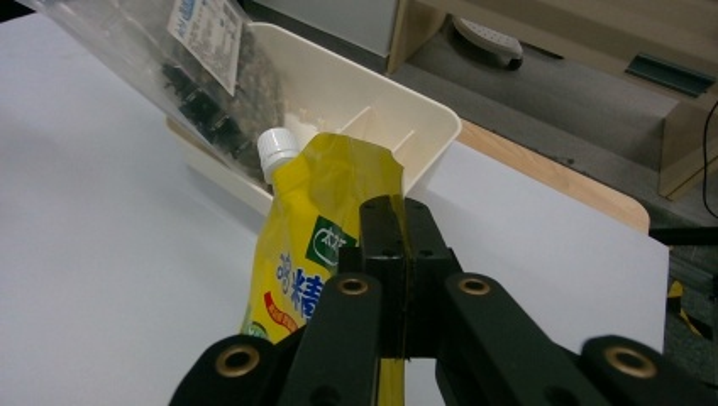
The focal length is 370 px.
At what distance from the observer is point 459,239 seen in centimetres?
33.7

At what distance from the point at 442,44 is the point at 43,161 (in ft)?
5.806

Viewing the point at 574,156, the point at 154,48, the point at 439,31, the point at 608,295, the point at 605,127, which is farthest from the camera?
the point at 439,31

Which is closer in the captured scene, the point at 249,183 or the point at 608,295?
the point at 249,183

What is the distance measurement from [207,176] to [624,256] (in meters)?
0.399

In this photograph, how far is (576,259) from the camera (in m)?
0.338

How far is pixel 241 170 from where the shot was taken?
0.277 metres

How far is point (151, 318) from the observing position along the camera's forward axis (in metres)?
0.262

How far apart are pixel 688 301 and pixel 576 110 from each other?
0.859 metres

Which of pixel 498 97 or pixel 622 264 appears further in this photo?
pixel 498 97

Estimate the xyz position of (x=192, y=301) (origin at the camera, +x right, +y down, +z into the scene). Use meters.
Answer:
(-0.124, 0.074, 0.273)

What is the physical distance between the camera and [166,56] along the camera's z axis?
0.710 feet

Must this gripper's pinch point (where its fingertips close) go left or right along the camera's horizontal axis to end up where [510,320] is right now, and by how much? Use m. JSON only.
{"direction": "right", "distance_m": 0.016}

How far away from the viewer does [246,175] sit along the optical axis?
282 mm

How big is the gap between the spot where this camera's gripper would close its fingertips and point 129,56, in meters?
0.180

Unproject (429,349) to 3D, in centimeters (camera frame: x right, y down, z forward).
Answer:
(1.6, 3.3, 8.2)

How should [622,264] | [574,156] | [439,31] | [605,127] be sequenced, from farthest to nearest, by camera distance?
[439,31] > [605,127] > [574,156] > [622,264]

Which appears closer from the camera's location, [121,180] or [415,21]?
[121,180]

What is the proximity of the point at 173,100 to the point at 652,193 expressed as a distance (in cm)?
157.5

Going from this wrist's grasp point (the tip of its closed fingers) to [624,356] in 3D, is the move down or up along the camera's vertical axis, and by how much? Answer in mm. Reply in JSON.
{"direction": "down", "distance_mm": 16}

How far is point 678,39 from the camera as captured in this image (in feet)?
3.351

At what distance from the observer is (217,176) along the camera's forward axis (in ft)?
1.053

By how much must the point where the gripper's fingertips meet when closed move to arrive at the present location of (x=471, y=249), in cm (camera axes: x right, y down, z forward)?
(9.3, 3.6, 21.9)

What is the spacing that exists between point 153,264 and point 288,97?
0.219m

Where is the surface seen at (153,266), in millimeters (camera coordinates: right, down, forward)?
(-161, 50, 287)

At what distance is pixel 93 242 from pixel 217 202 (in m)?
0.099

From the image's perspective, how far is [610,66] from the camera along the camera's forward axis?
1.147 metres
